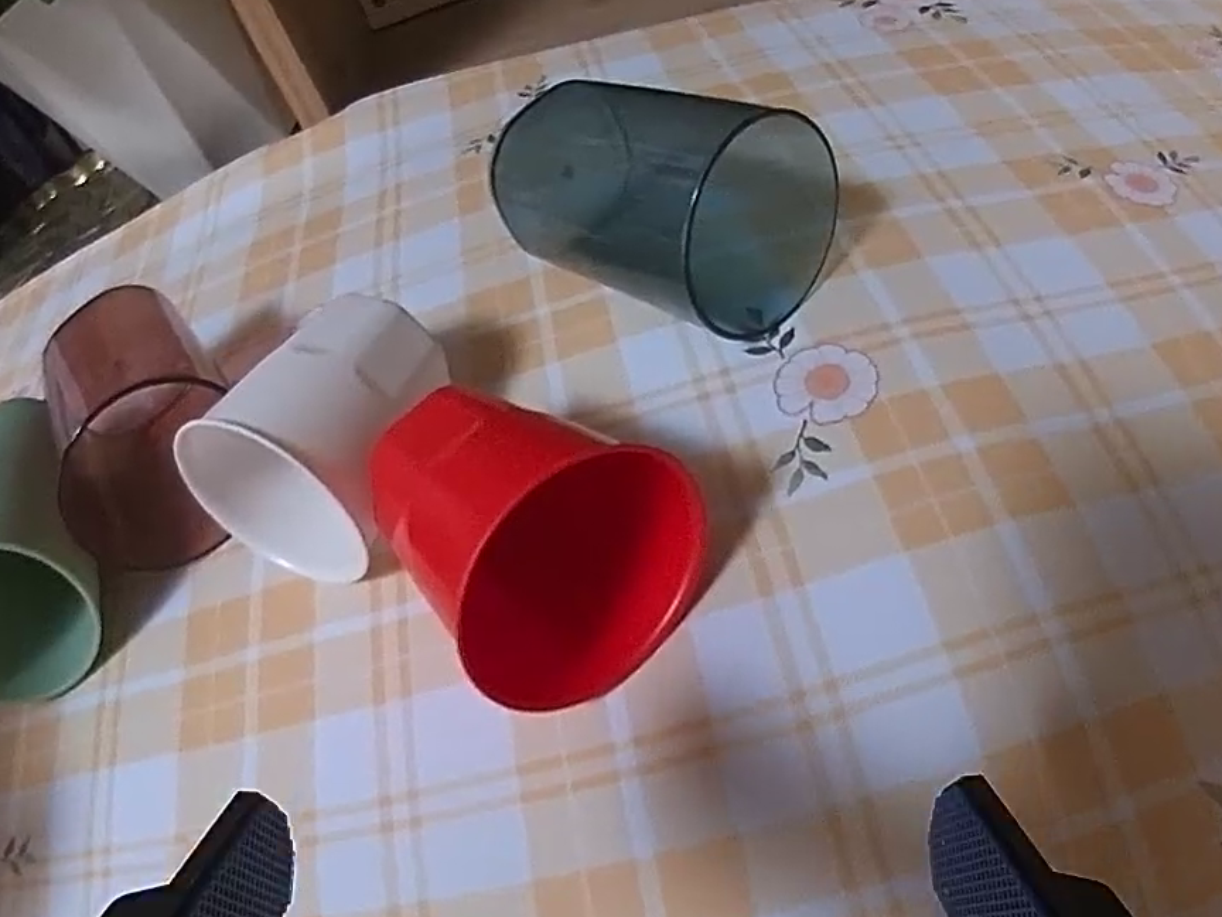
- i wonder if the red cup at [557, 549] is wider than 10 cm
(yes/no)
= No
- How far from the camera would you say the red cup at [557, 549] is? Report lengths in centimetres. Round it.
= 21
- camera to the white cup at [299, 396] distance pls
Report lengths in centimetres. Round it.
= 21
